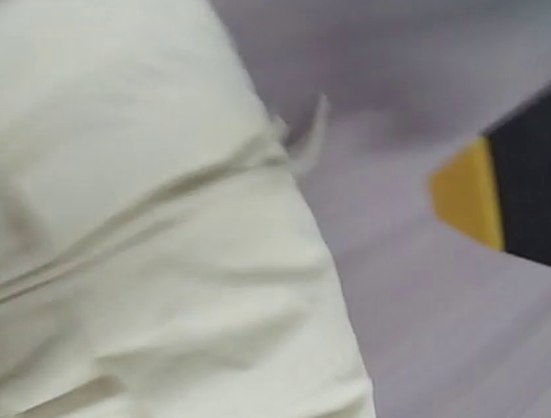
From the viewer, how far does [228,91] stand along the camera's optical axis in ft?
0.752

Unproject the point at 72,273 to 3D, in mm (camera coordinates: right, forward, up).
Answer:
(-69, 182, -21)

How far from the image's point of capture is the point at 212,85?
22.5 centimetres

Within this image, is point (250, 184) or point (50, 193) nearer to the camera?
point (50, 193)

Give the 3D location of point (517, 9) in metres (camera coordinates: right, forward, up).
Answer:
(0.223, 0.442, 0.183)

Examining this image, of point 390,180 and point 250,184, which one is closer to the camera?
point 250,184

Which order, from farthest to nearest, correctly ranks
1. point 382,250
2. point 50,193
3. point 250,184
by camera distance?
point 382,250, point 250,184, point 50,193

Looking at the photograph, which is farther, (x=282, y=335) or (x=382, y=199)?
(x=382, y=199)

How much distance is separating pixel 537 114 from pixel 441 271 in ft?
0.580

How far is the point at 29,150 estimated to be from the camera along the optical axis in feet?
0.599

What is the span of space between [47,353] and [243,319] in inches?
2.86

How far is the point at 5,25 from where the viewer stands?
196mm

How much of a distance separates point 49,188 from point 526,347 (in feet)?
1.007

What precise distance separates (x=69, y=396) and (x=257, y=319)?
0.075 m

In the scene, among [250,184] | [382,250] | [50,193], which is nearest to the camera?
[50,193]

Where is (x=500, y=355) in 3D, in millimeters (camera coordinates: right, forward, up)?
(144, 321, -87)

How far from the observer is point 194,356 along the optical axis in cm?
19.0

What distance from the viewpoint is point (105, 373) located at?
0.174 metres

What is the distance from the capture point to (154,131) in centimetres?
20.6

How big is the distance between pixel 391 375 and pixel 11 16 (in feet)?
0.812

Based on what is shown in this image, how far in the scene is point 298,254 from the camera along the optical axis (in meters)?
0.226

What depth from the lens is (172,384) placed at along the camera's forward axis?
0.602 ft

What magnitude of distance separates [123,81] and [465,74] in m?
0.260
